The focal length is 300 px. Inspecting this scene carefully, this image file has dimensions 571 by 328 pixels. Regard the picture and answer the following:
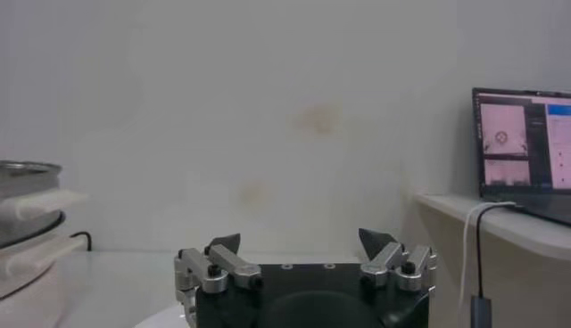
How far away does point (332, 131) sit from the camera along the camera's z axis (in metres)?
0.675

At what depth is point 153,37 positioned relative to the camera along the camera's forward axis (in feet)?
2.071

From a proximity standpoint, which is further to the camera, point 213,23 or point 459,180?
point 459,180

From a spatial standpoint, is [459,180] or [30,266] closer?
[30,266]

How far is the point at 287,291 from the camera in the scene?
0.479 feet

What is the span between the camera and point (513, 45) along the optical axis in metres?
0.691

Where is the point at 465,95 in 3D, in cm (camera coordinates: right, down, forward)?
(42.3, -17.6, 69.5)

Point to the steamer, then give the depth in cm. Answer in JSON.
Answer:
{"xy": [27, 214], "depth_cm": 31.0}

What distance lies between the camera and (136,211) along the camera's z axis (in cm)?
65.6

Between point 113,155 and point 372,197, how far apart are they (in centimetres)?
59.7

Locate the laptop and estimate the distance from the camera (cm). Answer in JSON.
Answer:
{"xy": [524, 147], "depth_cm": 67.1}

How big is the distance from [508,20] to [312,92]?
0.494 meters

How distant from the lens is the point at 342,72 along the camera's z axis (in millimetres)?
661

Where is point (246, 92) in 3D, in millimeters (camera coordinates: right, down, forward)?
(-90, -170, 649)

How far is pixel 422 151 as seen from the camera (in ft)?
2.301

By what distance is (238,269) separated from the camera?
0.153m

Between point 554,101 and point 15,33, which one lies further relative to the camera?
point 554,101

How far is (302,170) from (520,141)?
50.7 cm

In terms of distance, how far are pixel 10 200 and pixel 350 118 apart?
1.937 feet
